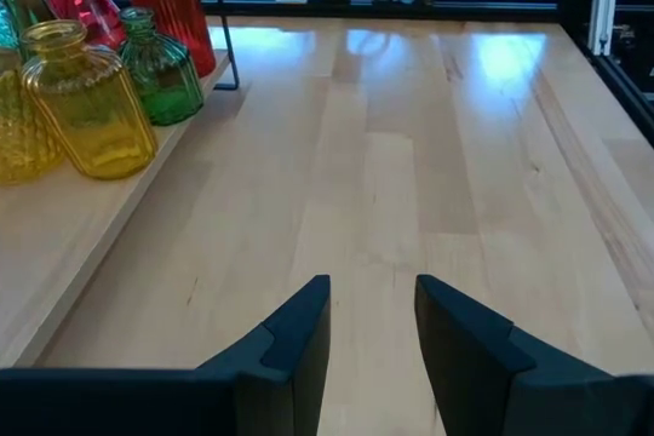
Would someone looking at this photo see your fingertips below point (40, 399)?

no

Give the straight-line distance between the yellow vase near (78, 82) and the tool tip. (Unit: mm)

237 mm

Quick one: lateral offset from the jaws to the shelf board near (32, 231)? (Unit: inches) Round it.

8 in to the left

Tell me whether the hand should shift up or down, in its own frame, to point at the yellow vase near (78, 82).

up

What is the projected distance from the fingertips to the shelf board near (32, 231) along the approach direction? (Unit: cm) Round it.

14 cm

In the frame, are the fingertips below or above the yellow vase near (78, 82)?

below

